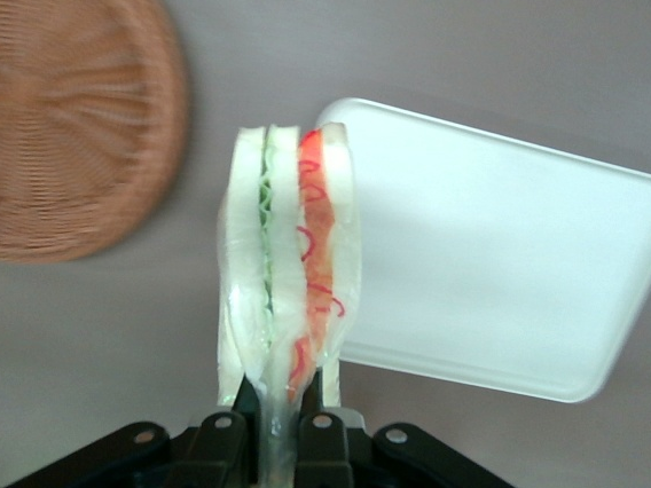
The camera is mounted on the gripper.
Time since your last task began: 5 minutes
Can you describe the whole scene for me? A sandwich in clear wrapping is at my black gripper, with pale bread and green and red-orange fillings showing. To the right is an empty white tray with rounded corners, and a round brown woven basket is partly in view at the upper left. They are over a plain grey surface.
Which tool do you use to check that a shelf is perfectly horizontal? A spirit level.
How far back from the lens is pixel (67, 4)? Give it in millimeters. 368 mm
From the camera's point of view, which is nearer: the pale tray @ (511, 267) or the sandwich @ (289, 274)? the sandwich
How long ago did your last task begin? My last task began 5 minutes ago.
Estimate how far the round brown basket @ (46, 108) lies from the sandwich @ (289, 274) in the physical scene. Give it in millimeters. 372 mm
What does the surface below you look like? Plain, smooth and grey.
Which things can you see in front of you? A wrapped sandwich, a white tray and a round woven basket.
